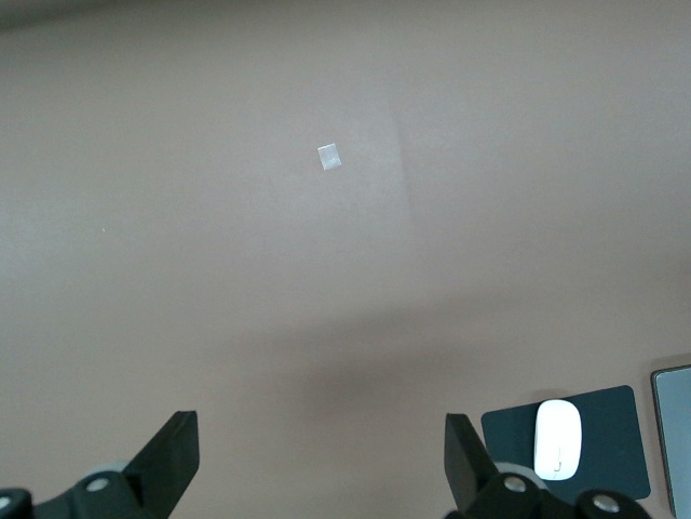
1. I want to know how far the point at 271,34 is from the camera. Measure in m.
0.535m
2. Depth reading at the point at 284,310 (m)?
0.566m
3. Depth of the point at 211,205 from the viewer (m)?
0.558m
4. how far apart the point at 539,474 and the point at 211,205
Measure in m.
0.566m
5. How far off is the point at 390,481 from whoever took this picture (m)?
0.580m
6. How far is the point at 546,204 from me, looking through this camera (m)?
0.540m
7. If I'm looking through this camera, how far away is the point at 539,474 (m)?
0.554m
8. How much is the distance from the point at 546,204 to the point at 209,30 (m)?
0.491m
